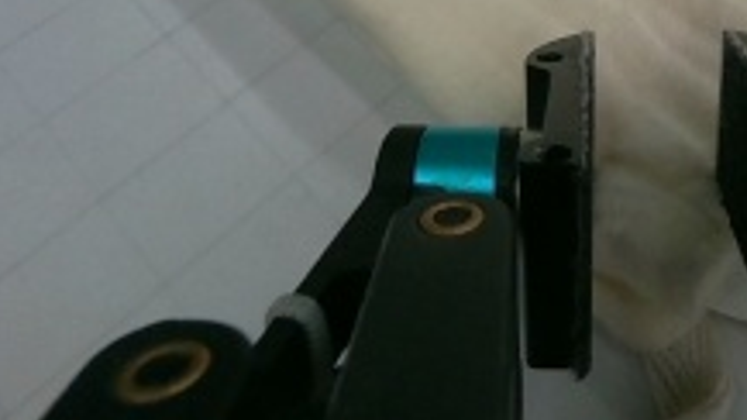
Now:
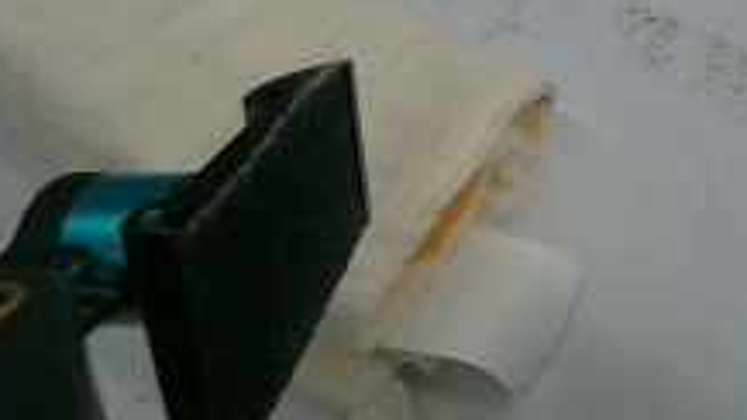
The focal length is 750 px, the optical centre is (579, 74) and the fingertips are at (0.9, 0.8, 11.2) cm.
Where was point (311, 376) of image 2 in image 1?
[605, 313]
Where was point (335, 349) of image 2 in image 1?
[634, 290]
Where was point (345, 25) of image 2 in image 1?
out of view
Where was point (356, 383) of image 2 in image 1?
[657, 325]
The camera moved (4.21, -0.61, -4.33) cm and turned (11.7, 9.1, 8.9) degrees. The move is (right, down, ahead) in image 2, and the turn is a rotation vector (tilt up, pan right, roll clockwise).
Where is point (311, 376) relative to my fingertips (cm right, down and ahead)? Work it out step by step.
Same point in image 1: (605, 313)
Lens distortion: small
Without the rotation = (605, 313) rotated by (-11.7, -9.1, -8.9) degrees = (535, 499)
Parallax in x = 535 - 311 = 224 px
Pixels from centre = 535 - 579 = -44 px
Depth = (focal length × move right - pixels from centre × move ahead) / parallax = (750 × 4.21 - (-44) × (-4.33)) / 224 = (3157.5 - 190.52) / 224 = 2966.98 / 224 = 13.2 cm
Right of the camera = (x - centre x) × depth / focal length = (311 - 579) × 13.2 / 750 = -4.7 cm
Down from the camera = (y - centre y) × depth / focal length = (376 - 74) × 13.2 / 750 = 5.3 cm
Offset = (right, down, depth) - fingertips = (-4.7, 5.3, 13.2) - (0.9, 0.8, 11.2) = (-5.6, 4.5, 2.0) cm
Between the fingers? no
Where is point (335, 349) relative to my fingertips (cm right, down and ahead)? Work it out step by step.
Same point in image 1: (634, 290)
Lens distortion: small
Without the rotation = (634, 290) rotated by (-11.7, -9.1, -8.9) degrees = (562, 465)
Parallax in x = 562 - 335 = 227 px
Pixels from centre = 562 - 579 = -17 px
Depth = (focal length × move right - pixels from centre × move ahead) / parallax = (750 × 4.21 - (-17) × (-4.33)) / 227 = (3157.5 - 73.61) / 227 = 3083.89 / 227 = 13.6 cm
Right of the camera = (x - centre x) × depth / focal length = (335 - 579) × 13.6 / 750 = -4.4 cm
Down from the camera = (y - centre y) × depth / focal length = (349 - 74) × 13.6 / 750 = 5.0 cm
Offset = (right, down, depth) - fingertips = (-4.4, 5.0, 13.6) - (0.9, 0.8, 11.2) = (-5.3, 4.2, 2.4) cm
Between the fingers? no
